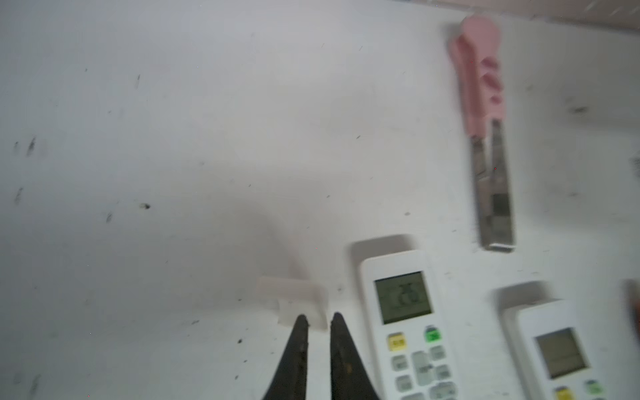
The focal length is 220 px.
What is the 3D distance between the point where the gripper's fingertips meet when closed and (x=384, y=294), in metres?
0.080

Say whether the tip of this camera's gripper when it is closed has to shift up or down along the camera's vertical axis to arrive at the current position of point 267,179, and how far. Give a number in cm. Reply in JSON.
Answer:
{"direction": "up", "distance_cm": 6.3}

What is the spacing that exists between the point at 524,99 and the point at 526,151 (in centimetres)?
6.9

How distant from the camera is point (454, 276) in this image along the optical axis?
18.3 cm

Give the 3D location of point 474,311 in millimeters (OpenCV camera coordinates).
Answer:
(122, 86, 177)

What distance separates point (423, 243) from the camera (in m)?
0.189

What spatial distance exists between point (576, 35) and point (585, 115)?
0.138 m

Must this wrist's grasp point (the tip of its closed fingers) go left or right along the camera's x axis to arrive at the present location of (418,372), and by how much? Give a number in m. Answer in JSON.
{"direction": "right", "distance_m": 0.065}

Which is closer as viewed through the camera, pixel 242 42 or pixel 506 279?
pixel 506 279

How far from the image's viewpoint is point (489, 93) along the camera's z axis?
0.213 m

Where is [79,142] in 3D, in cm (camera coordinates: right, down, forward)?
(-18.9, -3.9, 17.8)

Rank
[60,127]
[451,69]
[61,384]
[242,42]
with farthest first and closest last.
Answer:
1. [451,69]
2. [242,42]
3. [60,127]
4. [61,384]

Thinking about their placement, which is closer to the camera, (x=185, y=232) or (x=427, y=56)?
(x=185, y=232)

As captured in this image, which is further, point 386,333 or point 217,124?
point 217,124

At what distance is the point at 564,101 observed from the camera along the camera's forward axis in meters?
0.267

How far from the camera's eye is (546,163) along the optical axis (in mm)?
234

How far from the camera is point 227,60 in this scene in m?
0.222

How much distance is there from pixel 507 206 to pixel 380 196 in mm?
107

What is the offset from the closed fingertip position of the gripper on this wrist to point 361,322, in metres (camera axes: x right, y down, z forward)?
(0.032, 0.036, 0.070)

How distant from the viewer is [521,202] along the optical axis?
21.5 cm

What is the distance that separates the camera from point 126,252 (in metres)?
0.158

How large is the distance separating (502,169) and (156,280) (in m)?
0.288

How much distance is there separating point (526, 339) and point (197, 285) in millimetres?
235

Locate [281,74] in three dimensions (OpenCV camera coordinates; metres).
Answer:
(-0.037, -0.112, 0.224)

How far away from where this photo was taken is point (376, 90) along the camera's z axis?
234 millimetres

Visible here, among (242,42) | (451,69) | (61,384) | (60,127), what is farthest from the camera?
(451,69)

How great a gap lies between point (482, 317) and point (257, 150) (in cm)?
22.3
